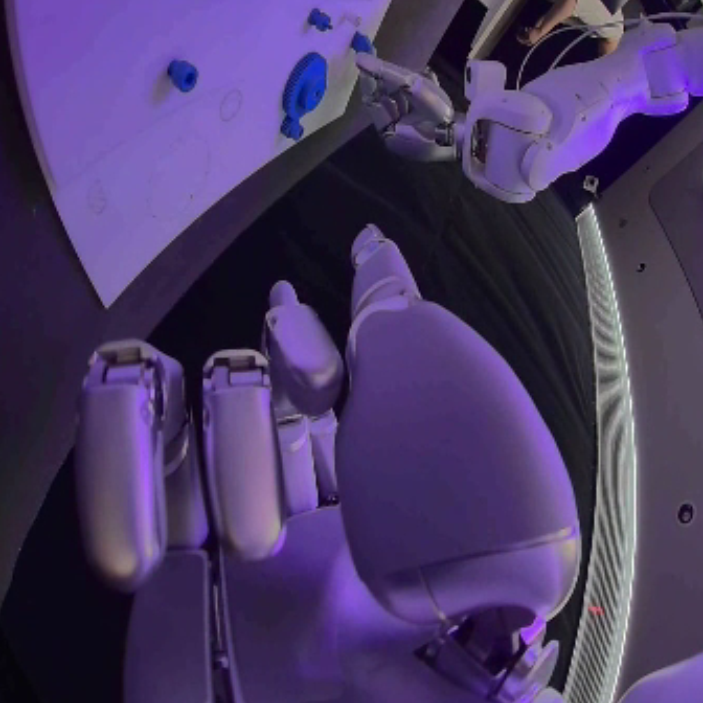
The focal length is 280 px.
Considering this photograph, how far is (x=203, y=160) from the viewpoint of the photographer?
19.0 centimetres

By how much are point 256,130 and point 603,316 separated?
94.69 inches

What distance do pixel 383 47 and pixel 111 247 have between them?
41.7 cm

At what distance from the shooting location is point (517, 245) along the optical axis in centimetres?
130.9

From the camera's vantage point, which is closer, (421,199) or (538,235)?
(421,199)

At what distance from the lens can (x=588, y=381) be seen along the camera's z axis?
4.322 feet

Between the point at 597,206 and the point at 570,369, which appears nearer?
the point at 570,369

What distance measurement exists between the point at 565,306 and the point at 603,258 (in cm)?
120.2

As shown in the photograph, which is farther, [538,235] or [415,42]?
[538,235]

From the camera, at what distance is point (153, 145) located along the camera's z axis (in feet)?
0.445

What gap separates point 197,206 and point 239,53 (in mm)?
114

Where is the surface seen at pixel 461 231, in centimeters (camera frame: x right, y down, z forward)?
(44.8, -39.3, 106.0)

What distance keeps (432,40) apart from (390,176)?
0.468 meters

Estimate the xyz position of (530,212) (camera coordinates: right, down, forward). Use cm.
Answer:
(122.5, -76.1, 161.0)

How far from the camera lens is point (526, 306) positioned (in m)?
1.160

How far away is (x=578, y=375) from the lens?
4.129 feet

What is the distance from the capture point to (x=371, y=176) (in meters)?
0.866

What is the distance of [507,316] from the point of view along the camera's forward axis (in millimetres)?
1051

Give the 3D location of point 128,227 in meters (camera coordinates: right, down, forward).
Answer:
(-0.158, -0.069, 0.156)

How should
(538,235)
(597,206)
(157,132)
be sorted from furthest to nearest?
(597,206)
(538,235)
(157,132)

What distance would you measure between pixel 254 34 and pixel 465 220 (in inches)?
45.31

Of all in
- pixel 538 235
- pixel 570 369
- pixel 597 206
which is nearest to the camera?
pixel 570 369

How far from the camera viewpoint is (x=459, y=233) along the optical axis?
3.442 ft
